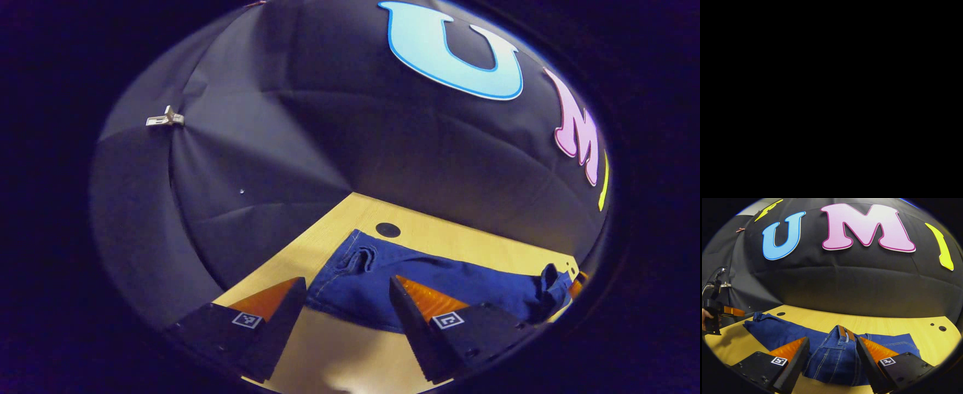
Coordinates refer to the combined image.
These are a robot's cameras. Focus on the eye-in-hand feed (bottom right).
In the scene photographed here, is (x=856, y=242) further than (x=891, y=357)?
Yes

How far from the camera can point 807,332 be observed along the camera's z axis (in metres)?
0.294

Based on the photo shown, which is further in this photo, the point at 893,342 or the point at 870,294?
the point at 870,294

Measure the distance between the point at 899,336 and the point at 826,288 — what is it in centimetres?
36.8

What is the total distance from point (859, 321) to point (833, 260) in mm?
315

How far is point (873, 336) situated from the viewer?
247 millimetres

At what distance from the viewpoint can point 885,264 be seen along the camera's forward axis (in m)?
0.292

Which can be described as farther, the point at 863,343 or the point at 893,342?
the point at 893,342

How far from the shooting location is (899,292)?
31.5 centimetres

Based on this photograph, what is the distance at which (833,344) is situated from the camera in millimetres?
217

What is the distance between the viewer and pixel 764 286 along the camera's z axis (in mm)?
569

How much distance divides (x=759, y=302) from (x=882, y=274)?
818 mm

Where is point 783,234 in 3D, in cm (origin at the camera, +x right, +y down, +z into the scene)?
(-25.3, -36.9, 34.5)

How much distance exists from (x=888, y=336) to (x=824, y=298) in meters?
0.342

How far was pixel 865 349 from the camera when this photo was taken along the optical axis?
102 mm

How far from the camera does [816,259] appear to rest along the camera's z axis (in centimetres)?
37.4

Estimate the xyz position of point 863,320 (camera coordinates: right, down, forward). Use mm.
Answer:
(143, 124, 401)
